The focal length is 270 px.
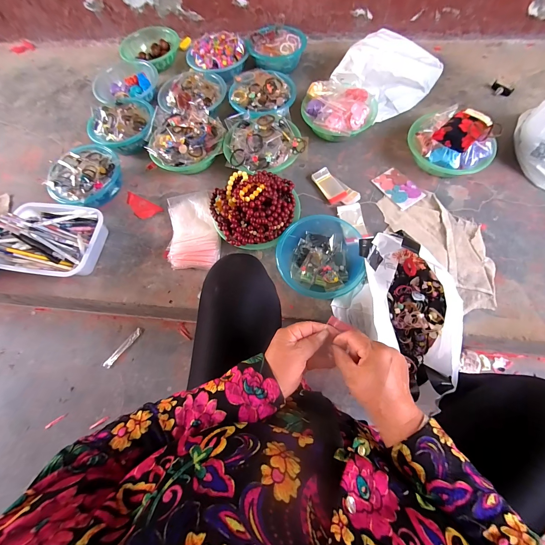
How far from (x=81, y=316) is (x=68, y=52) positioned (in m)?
1.207

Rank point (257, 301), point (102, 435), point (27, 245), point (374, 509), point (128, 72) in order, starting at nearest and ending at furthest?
point (374, 509) < point (102, 435) < point (257, 301) < point (27, 245) < point (128, 72)

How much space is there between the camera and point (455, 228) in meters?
0.760

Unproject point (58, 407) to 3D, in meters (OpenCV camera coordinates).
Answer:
(-0.663, 0.418, 0.826)

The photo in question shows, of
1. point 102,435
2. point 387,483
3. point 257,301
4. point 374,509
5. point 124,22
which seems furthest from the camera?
point 124,22

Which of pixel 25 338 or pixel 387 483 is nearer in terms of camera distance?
pixel 387 483

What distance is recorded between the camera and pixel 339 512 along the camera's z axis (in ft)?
0.657

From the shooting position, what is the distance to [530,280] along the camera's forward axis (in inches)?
27.53

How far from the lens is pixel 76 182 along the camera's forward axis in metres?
0.785

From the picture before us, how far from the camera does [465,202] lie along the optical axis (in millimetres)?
798

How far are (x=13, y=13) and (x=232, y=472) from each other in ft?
6.167

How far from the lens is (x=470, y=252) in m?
0.727

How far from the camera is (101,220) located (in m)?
0.755

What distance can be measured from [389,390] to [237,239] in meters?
0.496

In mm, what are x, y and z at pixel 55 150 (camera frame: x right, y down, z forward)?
(-776, -435, 952)

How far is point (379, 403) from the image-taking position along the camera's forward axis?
0.291 metres

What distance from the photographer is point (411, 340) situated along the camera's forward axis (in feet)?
1.922

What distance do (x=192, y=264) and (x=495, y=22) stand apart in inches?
58.29

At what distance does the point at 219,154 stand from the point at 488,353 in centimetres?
103.0

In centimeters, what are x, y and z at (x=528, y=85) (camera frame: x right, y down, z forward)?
(92.4, -67.4, 96.1)

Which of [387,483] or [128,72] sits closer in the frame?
[387,483]

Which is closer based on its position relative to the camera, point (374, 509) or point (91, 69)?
point (374, 509)

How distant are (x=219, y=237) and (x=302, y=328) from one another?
451 millimetres
